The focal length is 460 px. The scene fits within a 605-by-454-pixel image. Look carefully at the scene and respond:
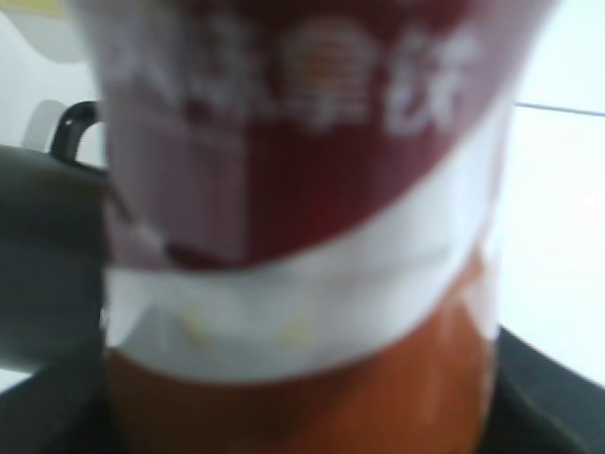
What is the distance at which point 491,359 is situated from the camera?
7.9cm

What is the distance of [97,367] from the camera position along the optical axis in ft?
0.250

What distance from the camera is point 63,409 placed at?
0.212 ft

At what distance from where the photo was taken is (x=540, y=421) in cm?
6.1

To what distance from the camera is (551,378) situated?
0.240ft

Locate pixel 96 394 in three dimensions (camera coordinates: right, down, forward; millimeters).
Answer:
(-30, 27, 68)

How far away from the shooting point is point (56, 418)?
0.204 ft

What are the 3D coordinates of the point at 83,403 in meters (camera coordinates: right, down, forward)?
(-0.031, 0.027, 0.066)

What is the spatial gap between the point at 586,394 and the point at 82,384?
0.075m

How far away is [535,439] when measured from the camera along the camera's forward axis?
5.7 centimetres

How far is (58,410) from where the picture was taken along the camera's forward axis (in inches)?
2.53

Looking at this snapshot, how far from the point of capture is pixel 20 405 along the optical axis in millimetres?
66

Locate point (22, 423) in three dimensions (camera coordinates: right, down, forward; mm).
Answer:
(-37, 28, 61)
